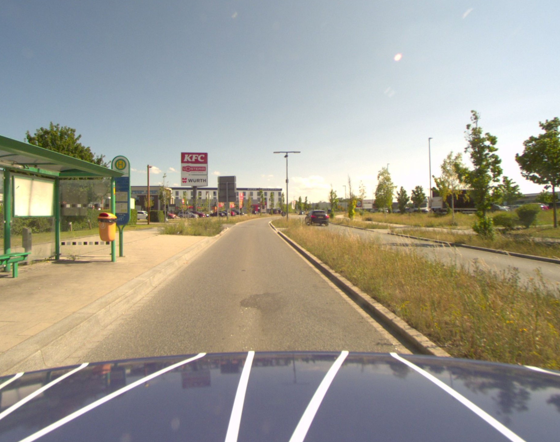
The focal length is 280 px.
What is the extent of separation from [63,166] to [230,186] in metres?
32.4

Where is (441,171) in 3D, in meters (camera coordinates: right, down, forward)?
(14.43, -4.56, 26.70)

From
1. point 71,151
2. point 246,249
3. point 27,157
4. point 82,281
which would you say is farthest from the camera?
point 71,151

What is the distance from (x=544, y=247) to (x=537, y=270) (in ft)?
12.3

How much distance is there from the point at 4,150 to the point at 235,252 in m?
8.01

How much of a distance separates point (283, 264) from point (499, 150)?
11.4m

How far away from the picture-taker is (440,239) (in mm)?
15067

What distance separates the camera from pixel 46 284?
517 cm

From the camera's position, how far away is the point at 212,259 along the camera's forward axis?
30.8ft

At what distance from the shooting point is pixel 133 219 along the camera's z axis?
2397 cm

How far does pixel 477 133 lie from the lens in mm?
13605

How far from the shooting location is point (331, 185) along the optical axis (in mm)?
42047

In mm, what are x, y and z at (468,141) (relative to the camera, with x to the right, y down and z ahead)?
(8635, -3715, 13776)

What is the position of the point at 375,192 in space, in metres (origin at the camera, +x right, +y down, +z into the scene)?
(12.64, -3.87, 39.17)

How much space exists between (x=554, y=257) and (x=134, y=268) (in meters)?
12.9

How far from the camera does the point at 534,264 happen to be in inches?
381

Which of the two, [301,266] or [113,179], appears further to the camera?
[301,266]

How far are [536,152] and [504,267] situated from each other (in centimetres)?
1310

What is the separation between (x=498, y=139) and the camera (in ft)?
43.4

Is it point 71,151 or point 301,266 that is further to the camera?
point 71,151

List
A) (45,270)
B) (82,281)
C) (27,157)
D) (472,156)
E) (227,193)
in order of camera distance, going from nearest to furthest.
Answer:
(27,157) → (82,281) → (45,270) → (472,156) → (227,193)

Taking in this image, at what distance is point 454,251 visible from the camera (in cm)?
1194

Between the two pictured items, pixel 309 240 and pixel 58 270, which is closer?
pixel 58 270
